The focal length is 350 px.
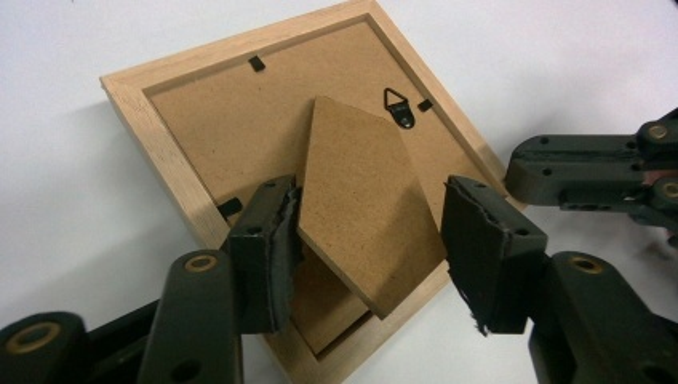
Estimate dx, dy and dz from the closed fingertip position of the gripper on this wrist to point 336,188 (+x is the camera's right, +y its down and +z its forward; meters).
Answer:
(-0.011, -0.003, -0.024)

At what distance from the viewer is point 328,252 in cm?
7.4

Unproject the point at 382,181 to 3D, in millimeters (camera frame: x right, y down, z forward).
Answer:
(12, -3, 97)

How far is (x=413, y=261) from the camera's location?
0.266 ft

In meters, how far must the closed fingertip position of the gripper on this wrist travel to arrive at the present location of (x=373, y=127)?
0.03

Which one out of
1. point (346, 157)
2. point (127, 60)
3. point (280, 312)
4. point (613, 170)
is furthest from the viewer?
point (127, 60)

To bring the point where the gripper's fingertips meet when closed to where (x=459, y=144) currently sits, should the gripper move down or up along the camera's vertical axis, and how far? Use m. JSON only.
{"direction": "up", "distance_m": 0.023}

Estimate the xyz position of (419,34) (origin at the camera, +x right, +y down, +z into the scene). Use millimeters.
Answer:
(49, -96, 210)

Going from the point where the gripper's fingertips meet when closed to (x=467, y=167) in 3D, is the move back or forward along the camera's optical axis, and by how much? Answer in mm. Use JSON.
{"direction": "forward", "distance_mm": 39}

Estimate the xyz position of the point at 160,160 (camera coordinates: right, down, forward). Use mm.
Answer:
(-56, -10, 109)

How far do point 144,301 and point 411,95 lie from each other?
13.4 centimetres

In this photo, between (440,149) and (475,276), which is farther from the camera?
(440,149)

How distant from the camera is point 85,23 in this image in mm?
149

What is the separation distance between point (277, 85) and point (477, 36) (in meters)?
0.16

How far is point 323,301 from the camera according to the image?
11.4 cm

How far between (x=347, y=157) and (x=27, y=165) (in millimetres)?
117

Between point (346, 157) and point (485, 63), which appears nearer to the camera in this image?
point (346, 157)

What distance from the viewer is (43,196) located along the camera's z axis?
0.401ft

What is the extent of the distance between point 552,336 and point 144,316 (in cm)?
7.7

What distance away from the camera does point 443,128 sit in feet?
0.50

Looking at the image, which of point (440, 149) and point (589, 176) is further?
point (440, 149)

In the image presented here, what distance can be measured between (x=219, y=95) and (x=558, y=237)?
0.19 meters

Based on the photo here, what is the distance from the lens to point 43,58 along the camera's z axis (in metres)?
0.14

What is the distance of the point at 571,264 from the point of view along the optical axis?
6.5 cm

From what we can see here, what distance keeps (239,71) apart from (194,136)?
0.107ft

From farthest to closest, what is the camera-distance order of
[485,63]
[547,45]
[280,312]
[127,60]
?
[547,45]
[485,63]
[127,60]
[280,312]

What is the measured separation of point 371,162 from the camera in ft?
0.33
